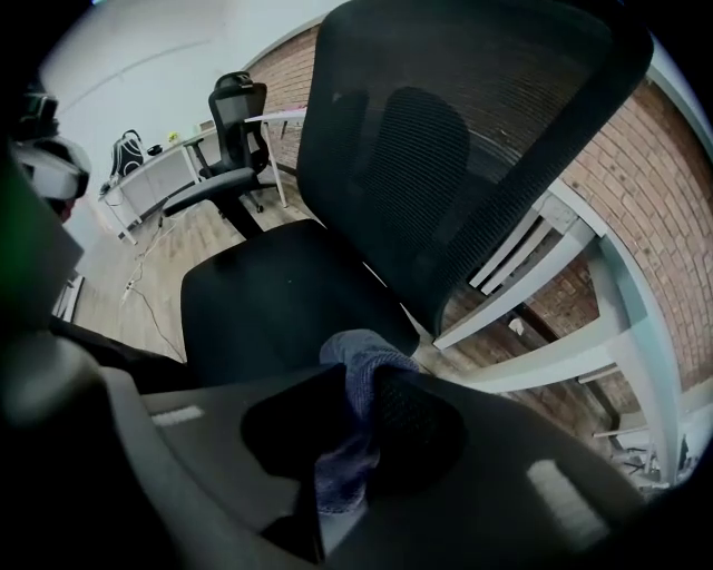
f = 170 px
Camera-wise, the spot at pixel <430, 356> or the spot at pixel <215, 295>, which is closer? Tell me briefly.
Going with the spot at pixel <215, 295>.

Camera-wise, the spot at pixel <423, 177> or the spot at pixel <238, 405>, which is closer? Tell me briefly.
Going with the spot at pixel <238, 405>.

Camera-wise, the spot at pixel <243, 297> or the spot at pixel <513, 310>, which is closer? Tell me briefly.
Going with the spot at pixel <243, 297>.

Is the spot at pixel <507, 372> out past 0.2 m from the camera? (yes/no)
yes

